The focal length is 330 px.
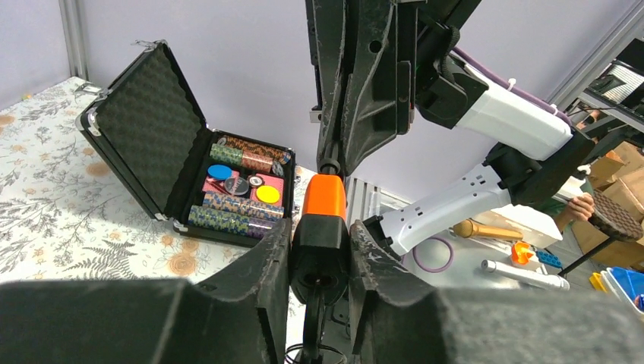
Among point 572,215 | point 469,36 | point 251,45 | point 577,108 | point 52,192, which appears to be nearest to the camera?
point 52,192

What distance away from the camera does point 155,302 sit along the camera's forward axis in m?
0.035

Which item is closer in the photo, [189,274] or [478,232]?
[189,274]

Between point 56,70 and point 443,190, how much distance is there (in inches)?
35.09

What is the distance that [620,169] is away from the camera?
2924 millimetres

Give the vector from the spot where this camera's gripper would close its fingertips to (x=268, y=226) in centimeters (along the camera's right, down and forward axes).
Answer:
(-10.0, 5.7, 45.7)

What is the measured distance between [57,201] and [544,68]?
93.2 centimetres

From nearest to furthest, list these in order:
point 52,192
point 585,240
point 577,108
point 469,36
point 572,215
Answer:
point 52,192, point 469,36, point 577,108, point 572,215, point 585,240

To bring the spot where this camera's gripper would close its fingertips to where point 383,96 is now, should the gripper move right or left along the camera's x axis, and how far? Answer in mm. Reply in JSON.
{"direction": "right", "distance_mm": 43}

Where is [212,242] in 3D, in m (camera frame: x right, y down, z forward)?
(-0.203, 0.104, 0.596)

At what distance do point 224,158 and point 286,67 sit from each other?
0.810ft

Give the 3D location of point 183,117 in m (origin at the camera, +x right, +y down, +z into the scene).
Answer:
(-0.293, -0.143, 0.680)

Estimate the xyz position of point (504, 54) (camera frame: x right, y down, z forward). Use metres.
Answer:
(0.356, -0.257, 0.636)

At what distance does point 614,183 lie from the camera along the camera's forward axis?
8.591 ft

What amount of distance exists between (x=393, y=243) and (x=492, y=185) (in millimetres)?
172

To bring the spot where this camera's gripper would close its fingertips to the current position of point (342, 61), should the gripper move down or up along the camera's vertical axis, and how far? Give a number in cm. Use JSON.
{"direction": "up", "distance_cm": 9.4}

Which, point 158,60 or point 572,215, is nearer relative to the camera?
point 158,60

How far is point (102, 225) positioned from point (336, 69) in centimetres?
53.4

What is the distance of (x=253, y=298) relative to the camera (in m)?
0.067

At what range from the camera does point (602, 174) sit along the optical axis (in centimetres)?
291.9

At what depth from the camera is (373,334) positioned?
71 mm

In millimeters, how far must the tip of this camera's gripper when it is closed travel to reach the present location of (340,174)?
37

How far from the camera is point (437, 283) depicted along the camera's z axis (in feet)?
2.337

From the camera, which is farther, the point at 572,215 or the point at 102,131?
the point at 572,215

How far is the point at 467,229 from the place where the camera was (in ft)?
2.790

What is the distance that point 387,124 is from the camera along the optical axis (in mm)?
229

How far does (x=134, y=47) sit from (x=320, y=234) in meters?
0.849
